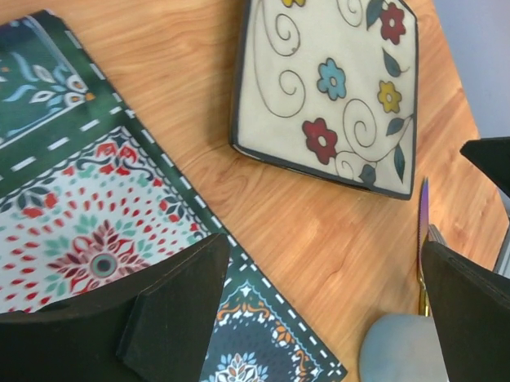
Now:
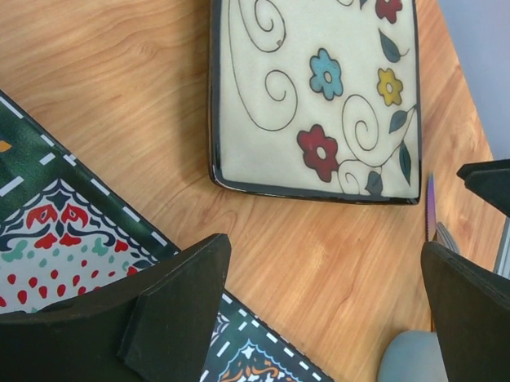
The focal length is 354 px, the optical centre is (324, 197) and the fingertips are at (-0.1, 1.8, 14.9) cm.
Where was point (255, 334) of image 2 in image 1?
[252, 276]
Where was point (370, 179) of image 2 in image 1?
[365, 170]
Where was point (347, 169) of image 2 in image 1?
[344, 158]
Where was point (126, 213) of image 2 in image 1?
[164, 159]
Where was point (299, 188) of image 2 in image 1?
[299, 164]
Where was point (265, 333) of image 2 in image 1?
[261, 278]
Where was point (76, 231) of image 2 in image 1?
[128, 165]
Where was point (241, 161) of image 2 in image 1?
[254, 135]
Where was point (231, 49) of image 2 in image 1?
[254, 50]
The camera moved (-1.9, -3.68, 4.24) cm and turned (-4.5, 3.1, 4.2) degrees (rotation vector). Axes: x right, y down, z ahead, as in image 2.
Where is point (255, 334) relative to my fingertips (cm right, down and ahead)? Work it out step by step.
Match in image 1: (252, 276)
Lens distortion: small
Without the rotation = (252, 276) rotated by (4.5, -3.1, -4.2) degrees = (238, 254)
Shift in y = 254 - 334 = -80 px
Pixels from centre = 254 - 197 = 57 px
Depth = (focal length * move down - pixels from centre * move ahead) / shift = (354 * (-3.68) - 57 * 4.24) / (-80) = (-1302.72 - 241.68) / (-80) = -1544.4 / (-80) = 19.3 cm
Right of the camera = (x - centre x) * depth / focal length = (255 - 324) * 19.3 / 354 = -3.8 cm
Down from the camera = (y - centre y) * depth / focal length = (334 - 197) * 19.3 / 354 = 7.5 cm
Offset = (right, down, depth) - fingertips = (-3.8, 7.5, 19.3) - (-0.1, 1.8, 14.9) = (-3.7, 5.7, 4.4) cm
Would the fingertips close on that exact spot? no
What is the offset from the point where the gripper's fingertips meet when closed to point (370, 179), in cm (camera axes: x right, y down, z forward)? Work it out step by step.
Match in image 1: (365, 170)
Lens distortion: small
Without the rotation = (365, 170) rotated by (4.5, -3.1, -4.2) degrees = (343, 140)
Shift in y = 140 - 179 = -39 px
Pixels from centre = 140 - 197 = -57 px
Depth = (focal length * move down - pixels from centre * move ahead) / shift = (354 * (-3.68) - (-57) * 4.24) / (-39) = (-1302.72 - (-241.68)) / (-39) = -1061.04 / (-39) = 27.2 cm
Right of the camera = (x - centre x) * depth / focal length = (370 - 324) * 27.2 / 354 = 3.5 cm
Down from the camera = (y - centre y) * depth / focal length = (179 - 197) * 27.2 / 354 = -1.4 cm
Offset = (right, down, depth) - fingertips = (3.5, -1.4, 27.2) - (-0.1, 1.8, 14.9) = (3.6, -3.2, 12.3) cm
Would the fingertips close on that exact spot? no
